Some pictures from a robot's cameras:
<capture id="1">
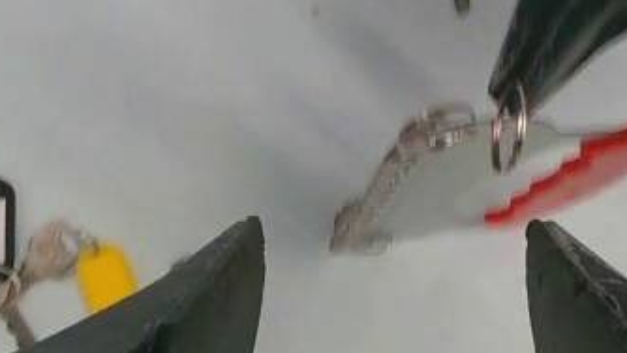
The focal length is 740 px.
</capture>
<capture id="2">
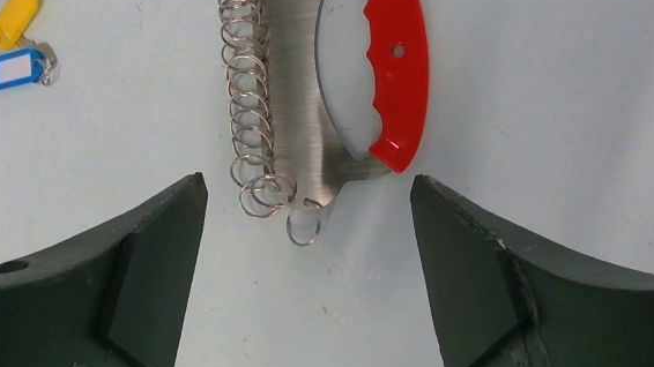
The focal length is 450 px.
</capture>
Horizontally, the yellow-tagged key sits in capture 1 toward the left.
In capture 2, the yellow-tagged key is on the left.
